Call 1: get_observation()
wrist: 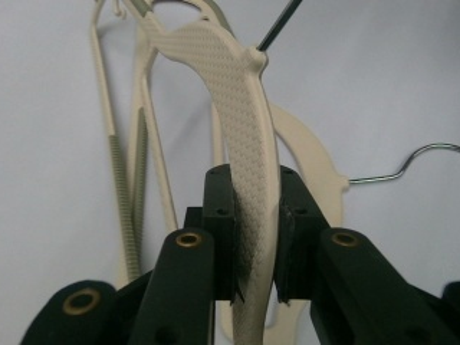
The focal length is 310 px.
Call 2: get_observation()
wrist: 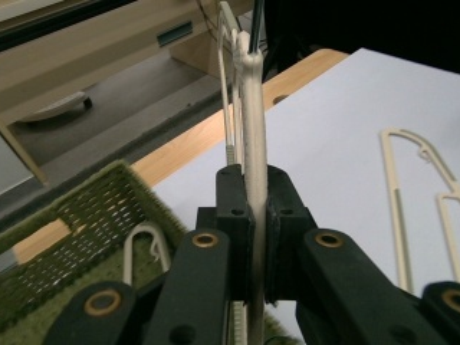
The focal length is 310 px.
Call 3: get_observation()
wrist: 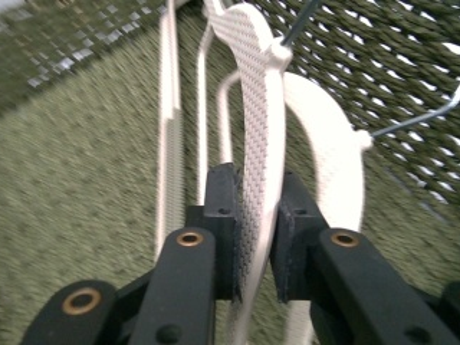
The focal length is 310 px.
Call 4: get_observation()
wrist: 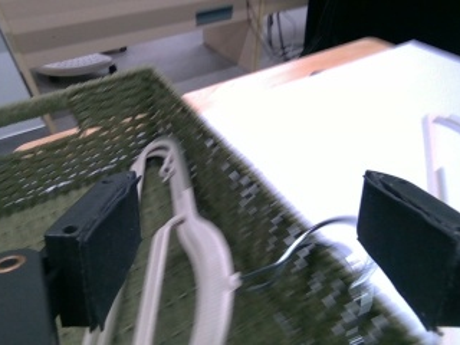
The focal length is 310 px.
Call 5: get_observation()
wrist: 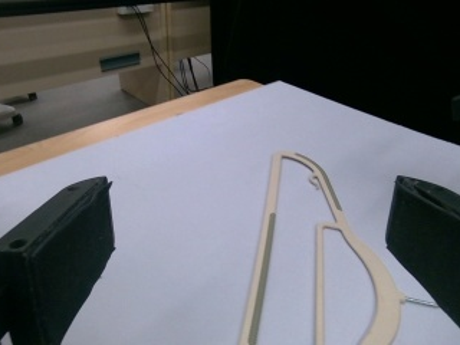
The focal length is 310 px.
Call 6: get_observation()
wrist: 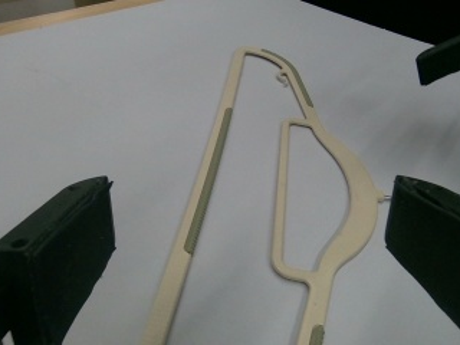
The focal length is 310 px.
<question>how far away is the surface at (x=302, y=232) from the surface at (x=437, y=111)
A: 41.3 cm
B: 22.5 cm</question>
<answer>B</answer>
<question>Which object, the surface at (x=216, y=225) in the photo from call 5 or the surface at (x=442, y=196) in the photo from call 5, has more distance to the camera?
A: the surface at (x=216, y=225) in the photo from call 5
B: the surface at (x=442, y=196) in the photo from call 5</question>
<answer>A</answer>
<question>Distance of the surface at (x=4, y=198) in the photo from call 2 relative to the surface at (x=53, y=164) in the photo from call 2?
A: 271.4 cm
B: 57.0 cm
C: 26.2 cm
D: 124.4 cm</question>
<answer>C</answer>
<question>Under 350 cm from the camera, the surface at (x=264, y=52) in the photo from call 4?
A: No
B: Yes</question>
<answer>B</answer>
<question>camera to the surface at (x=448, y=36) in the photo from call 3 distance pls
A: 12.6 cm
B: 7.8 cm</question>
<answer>A</answer>
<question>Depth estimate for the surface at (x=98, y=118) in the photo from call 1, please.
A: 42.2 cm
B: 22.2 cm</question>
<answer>B</answer>
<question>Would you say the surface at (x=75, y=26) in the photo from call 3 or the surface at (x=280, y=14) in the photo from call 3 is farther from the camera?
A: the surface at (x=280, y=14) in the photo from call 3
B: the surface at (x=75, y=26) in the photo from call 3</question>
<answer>B</answer>
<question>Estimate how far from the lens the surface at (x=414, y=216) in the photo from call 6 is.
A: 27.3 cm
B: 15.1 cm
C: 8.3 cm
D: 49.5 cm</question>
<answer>C</answer>
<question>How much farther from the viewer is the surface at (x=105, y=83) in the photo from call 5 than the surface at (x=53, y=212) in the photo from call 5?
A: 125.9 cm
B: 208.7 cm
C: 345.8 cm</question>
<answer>B</answer>
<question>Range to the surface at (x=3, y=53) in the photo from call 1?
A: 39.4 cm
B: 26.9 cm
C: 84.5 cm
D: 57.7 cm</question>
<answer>B</answer>
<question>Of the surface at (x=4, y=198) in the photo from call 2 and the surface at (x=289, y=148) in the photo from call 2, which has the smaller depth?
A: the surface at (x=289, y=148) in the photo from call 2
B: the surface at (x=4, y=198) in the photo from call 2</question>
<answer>A</answer>
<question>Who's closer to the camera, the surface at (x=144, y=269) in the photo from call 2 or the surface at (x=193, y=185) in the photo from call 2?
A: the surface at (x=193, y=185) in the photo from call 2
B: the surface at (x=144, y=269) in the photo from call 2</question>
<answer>B</answer>
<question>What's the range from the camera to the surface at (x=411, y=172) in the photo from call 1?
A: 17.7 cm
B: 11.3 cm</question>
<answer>A</answer>
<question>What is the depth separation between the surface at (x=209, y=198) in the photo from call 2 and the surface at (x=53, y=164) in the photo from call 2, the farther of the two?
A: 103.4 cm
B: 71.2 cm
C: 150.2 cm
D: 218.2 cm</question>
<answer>A</answer>
